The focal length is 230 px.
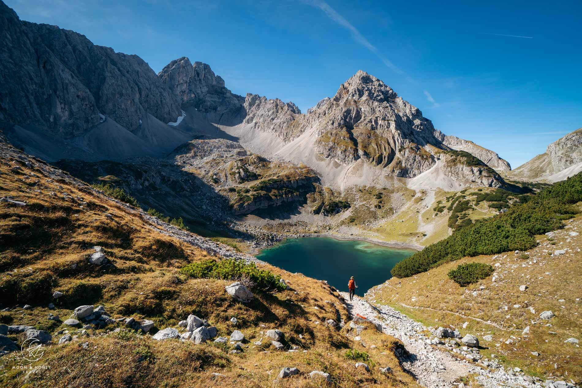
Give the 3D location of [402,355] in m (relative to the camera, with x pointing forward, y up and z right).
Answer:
(14.87, -10.61, 7.34)

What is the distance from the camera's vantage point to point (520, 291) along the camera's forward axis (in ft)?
59.5

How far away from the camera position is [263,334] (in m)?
11.7

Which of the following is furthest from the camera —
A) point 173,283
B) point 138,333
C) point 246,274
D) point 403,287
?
point 403,287

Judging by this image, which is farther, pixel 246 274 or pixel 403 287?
pixel 403 287

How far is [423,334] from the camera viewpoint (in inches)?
739

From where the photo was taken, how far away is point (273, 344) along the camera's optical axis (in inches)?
432

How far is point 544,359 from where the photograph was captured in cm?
1306

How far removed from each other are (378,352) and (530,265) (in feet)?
56.7

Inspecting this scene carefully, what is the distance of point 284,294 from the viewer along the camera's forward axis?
17688mm

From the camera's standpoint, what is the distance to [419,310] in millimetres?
23812

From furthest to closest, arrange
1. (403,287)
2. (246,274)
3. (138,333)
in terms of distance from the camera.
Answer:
(403,287), (246,274), (138,333)

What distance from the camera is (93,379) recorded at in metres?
6.08

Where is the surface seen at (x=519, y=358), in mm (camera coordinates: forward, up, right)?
(13820, -10012, 13944)

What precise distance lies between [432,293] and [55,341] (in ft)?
98.8

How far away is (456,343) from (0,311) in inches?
991

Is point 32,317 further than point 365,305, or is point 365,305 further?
point 365,305

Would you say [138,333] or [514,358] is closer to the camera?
[138,333]

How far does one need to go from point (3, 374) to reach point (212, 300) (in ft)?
24.2

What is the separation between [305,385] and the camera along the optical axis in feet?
26.5

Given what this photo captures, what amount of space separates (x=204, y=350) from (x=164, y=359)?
1540 millimetres

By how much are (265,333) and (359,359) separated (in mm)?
5208

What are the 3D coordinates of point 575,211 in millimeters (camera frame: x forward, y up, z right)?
(23719, -1795, 29766)
